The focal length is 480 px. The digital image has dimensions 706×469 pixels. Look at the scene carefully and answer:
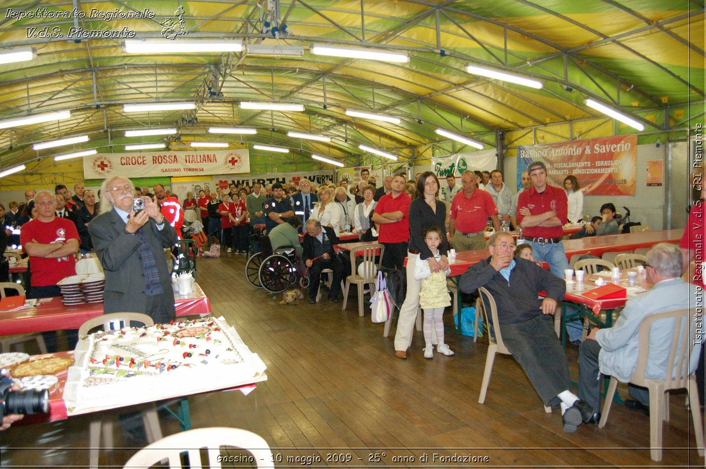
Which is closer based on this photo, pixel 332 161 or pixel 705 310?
pixel 705 310

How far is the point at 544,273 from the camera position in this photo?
3.52 meters

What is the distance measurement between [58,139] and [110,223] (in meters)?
12.7

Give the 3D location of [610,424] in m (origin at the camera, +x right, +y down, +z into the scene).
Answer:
(1.67, 1.23, 3.11)

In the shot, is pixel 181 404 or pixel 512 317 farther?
pixel 512 317

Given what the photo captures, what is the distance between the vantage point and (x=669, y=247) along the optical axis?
2633 mm

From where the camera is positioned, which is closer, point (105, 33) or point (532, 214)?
point (532, 214)

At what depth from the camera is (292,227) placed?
25.0 ft

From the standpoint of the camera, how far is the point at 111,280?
3.03m

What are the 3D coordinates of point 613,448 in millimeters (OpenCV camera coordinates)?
(1528, 1259, 2816)

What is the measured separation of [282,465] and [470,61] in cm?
749

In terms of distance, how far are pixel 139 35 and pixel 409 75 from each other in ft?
20.9

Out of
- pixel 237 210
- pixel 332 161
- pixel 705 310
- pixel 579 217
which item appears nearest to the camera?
pixel 705 310

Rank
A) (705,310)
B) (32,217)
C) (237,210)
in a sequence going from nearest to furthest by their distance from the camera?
(705,310)
(32,217)
(237,210)

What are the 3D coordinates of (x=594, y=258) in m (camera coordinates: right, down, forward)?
(2.33, 0.24, 4.62)

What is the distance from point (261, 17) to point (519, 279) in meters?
6.32

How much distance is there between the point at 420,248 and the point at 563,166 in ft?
29.1

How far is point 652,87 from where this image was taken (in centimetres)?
901

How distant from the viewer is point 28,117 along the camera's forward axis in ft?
31.6

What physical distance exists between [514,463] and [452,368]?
1.50 m

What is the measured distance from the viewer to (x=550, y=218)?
4422mm

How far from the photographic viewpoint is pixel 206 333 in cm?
270

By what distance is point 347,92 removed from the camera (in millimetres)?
13312
